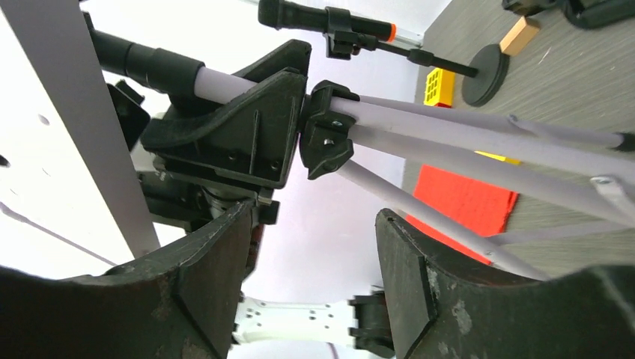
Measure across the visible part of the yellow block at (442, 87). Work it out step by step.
Real size ~ 5.9 cm
Opposite edges: (426, 86), (453, 89)
Size in pixels = sqrt((453 - 426)**2 + (89 - 86)**2) = 27 px
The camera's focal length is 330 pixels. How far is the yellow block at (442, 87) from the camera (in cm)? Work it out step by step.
Distance from the camera = focal length * real size / size in pixels = 330 * 5.9 / 27 = 72.1 cm
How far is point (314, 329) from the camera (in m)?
0.505
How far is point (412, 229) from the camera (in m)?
0.115
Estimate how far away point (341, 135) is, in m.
0.196
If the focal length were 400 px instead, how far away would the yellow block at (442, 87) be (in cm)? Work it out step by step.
Distance from the camera = focal length * real size / size in pixels = 400 * 5.9 / 27 = 87.4 cm
